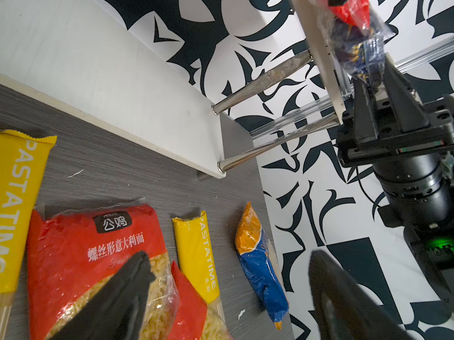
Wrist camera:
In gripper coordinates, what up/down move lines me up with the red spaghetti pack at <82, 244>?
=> 12.2 cm down.
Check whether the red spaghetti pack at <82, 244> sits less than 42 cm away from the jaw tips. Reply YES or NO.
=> YES.
